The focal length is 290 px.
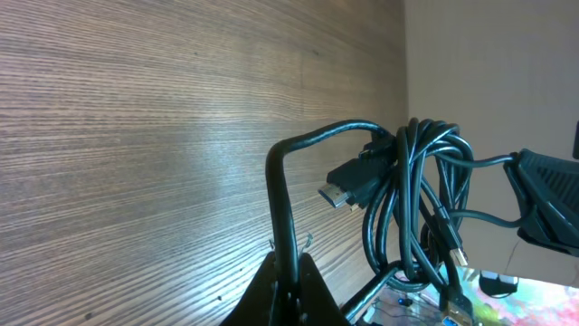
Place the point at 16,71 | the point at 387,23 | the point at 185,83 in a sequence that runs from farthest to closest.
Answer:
the point at 387,23, the point at 185,83, the point at 16,71

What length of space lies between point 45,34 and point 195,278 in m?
0.243

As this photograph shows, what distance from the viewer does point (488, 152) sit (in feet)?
2.269

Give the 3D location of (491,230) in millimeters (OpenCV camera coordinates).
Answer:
(496, 163, 714)

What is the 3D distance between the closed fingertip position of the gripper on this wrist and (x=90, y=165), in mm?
208

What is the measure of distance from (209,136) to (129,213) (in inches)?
4.26

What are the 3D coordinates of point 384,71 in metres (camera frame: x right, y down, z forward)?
(0.217, -0.210, 0.668)

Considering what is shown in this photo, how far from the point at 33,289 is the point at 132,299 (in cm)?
7.3

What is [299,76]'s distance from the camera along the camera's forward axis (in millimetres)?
431

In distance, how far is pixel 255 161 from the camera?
1.199 feet

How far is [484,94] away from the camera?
2.231 feet

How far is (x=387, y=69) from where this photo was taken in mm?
681

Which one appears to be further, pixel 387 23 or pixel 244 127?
pixel 387 23

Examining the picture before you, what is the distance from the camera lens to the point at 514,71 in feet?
2.097

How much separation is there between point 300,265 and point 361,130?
53.0 cm

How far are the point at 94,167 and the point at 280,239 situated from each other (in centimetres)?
21.2

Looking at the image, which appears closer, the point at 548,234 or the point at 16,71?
the point at 16,71

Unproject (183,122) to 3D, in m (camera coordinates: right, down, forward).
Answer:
(-0.105, -0.041, 0.289)

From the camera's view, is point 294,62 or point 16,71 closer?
point 16,71

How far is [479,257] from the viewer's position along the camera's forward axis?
0.741 meters

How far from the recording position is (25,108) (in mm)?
199

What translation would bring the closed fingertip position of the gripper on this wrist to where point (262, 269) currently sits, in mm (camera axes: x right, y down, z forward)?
(-6, -5, -17)

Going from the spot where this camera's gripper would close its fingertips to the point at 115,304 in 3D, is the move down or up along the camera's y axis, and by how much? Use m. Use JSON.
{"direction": "down", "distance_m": 0.084}

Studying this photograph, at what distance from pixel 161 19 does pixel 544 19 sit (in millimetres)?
738

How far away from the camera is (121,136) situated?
246 mm

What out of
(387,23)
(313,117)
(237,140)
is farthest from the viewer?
(387,23)

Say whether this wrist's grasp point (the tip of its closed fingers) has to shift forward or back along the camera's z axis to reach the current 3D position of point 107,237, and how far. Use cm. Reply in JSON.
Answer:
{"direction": "forward", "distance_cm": 14.3}
